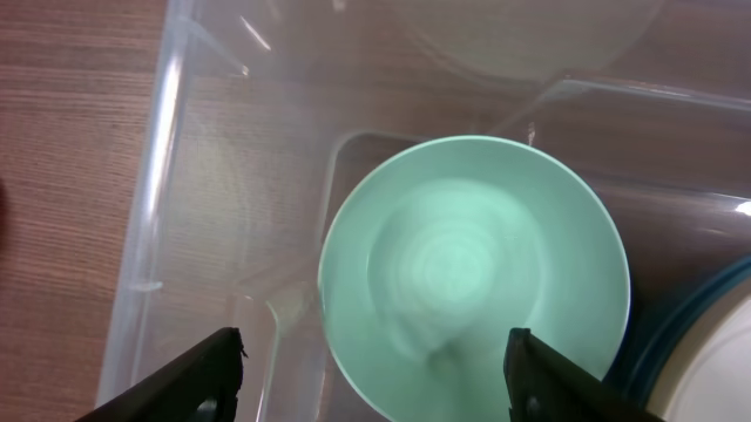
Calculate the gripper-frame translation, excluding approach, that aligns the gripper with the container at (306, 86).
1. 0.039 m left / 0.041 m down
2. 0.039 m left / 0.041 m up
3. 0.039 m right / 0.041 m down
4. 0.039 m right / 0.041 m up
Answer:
2. 0.039 m left / 0.041 m up
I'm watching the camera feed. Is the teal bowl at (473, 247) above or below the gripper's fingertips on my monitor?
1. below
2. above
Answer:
2. above
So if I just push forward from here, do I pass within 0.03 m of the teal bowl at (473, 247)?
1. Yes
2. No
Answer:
2. No
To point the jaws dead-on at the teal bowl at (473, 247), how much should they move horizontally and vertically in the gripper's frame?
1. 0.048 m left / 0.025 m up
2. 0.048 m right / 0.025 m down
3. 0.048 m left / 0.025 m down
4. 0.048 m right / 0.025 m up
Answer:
2. 0.048 m right / 0.025 m down
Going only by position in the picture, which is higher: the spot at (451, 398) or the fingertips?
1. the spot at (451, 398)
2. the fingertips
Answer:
2. the fingertips
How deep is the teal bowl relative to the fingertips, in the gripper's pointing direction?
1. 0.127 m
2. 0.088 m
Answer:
2. 0.088 m
